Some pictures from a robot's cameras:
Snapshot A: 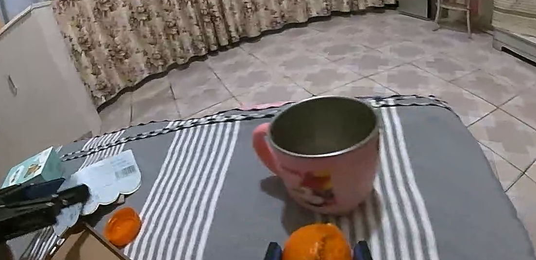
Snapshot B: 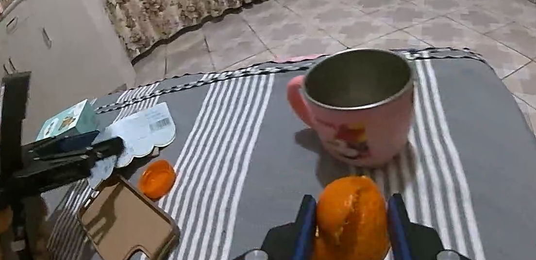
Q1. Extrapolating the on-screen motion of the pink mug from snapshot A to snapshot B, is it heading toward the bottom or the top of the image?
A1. the top

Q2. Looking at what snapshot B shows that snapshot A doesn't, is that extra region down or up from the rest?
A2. down

